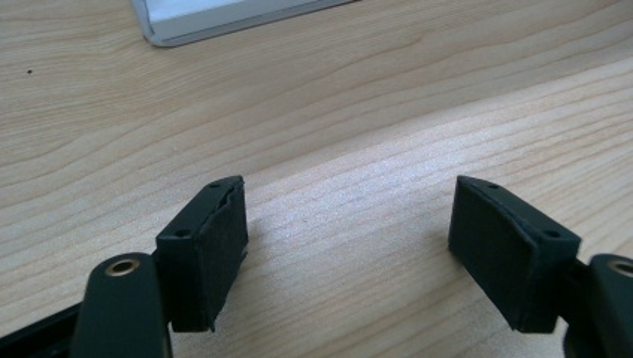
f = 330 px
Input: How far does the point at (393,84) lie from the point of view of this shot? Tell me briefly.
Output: About 14.2 cm from the camera.
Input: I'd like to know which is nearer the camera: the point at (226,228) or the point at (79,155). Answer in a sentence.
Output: It looks like the point at (226,228) is nearer.
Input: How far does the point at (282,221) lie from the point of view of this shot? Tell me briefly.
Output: Roughly 11.1 cm.
